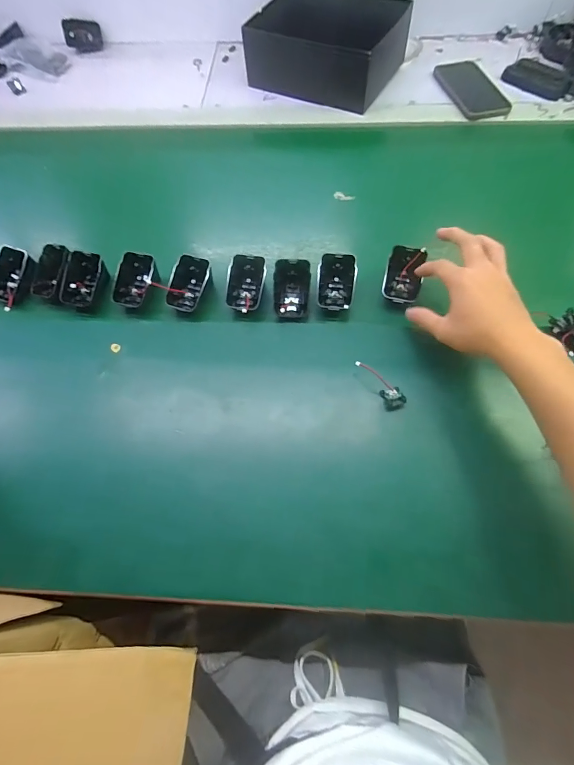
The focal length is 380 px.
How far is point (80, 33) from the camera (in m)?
0.753
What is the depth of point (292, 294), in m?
0.456
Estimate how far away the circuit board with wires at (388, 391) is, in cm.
40.9
